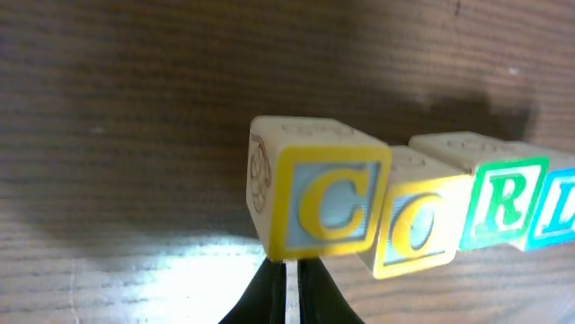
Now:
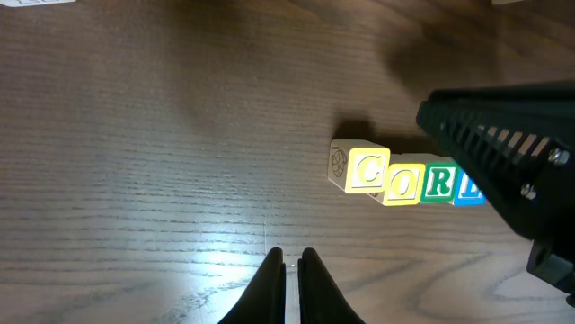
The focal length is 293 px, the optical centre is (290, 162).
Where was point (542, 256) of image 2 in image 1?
moved
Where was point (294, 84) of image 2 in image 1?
out of view
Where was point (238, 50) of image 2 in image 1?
out of view
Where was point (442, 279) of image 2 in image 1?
out of view
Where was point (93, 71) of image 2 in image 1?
out of view
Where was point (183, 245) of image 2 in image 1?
out of view
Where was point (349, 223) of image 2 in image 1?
hidden
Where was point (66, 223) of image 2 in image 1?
out of view
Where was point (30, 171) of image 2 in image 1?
out of view
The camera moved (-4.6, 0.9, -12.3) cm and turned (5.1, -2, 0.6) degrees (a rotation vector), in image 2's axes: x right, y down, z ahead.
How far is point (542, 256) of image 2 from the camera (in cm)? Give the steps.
Match in image 1: it moved, so can't triangulate
Depth ≈ 12.3 cm
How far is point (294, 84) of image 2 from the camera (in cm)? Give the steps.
Match in image 1: out of view, so can't triangulate
Depth ≈ 19.3 cm
